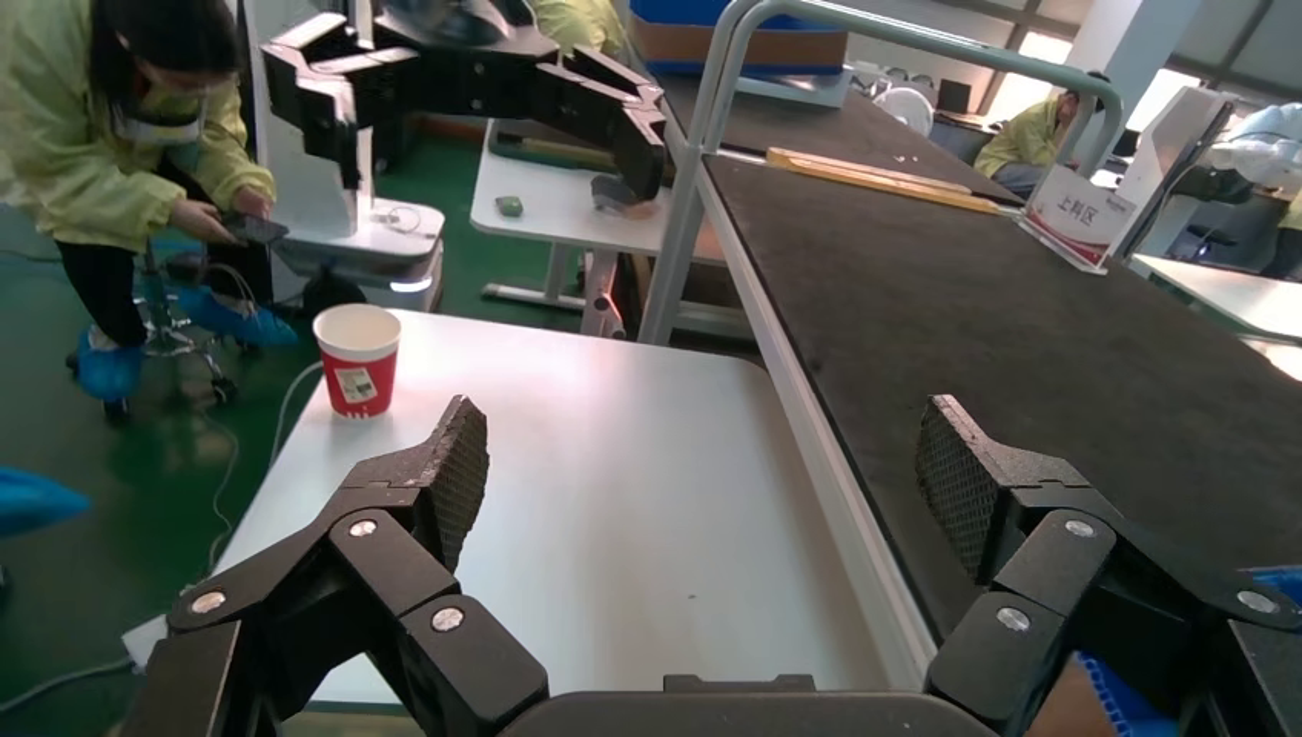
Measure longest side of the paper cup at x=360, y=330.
119 mm
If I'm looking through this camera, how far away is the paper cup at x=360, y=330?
679 mm
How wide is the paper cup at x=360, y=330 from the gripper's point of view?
68 mm
